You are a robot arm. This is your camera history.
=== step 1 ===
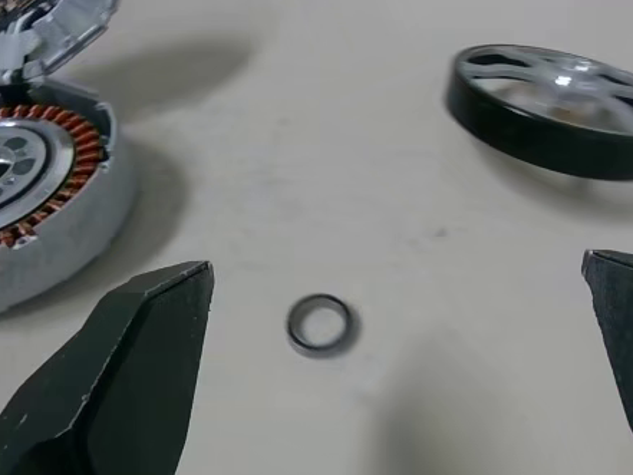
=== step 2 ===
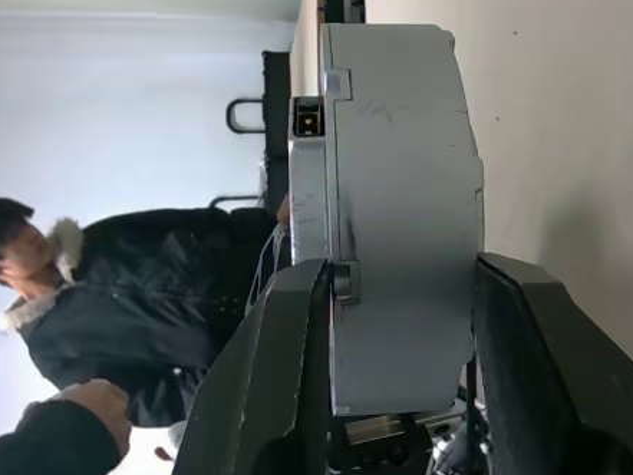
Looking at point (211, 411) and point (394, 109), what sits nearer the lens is point (211, 411).
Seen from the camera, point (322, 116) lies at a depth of 115 millimeters.
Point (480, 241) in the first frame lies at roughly 176 millimeters from the camera.
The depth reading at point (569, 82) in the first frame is 207 millimeters.
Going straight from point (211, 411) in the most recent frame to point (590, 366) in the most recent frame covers 45 millimeters.
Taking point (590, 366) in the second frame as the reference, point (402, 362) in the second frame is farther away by 40 millimeters.
